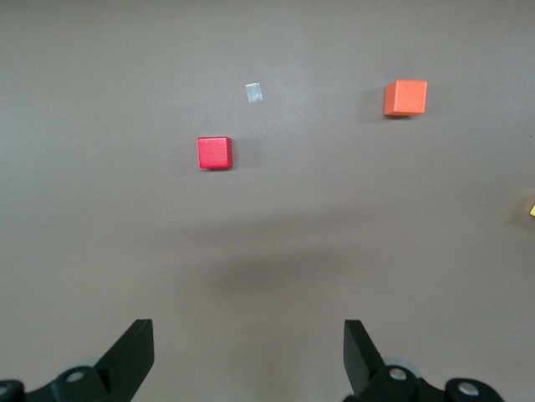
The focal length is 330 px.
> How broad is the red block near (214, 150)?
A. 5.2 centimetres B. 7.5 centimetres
A.
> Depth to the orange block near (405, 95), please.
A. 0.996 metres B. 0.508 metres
B.
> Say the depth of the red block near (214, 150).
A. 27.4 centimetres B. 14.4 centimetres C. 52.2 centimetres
C.
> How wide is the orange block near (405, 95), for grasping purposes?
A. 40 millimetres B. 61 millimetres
B.
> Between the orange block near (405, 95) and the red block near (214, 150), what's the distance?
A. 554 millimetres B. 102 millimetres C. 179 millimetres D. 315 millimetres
D.
